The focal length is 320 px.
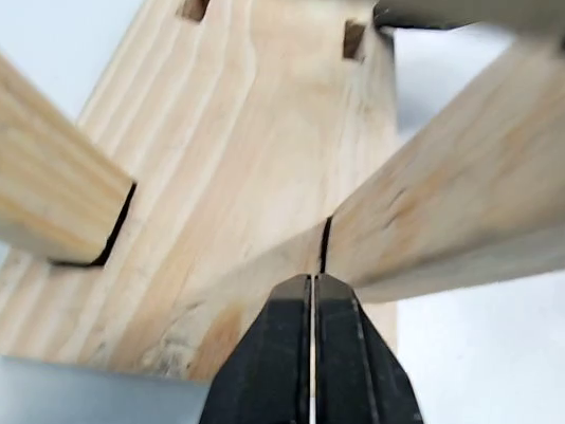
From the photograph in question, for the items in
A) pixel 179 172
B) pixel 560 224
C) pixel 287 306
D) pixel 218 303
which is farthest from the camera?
pixel 179 172

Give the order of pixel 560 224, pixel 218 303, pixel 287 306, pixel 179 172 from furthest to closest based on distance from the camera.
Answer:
pixel 179 172
pixel 218 303
pixel 287 306
pixel 560 224

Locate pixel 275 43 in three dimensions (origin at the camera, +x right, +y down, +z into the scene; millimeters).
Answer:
(-3, -87, 181)

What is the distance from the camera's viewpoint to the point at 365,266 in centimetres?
9.3

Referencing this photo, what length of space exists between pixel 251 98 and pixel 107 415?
0.146 m

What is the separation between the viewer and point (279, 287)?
0.087 m

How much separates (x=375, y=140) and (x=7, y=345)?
0.553ft

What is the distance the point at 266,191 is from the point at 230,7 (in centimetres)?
11.6

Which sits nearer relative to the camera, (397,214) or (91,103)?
(397,214)

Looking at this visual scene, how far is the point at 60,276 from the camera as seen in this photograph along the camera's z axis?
11.8 cm

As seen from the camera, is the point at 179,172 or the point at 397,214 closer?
the point at 397,214

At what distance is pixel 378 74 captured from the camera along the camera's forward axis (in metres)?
0.191

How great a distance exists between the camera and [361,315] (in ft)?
0.229

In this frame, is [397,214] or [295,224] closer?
[397,214]

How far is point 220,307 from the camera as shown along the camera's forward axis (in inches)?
4.48

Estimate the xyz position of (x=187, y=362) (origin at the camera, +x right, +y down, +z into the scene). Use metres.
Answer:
(-0.034, 0.054, 0.112)

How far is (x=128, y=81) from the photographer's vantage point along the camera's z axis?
0.170 metres

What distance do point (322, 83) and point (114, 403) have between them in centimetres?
17.1

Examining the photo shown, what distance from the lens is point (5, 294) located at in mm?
121

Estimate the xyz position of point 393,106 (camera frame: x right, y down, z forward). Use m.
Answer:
(0.057, -0.054, 0.171)

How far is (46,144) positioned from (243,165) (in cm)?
6.9

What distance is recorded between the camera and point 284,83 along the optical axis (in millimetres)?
169

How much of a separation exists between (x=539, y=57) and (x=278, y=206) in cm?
9.4
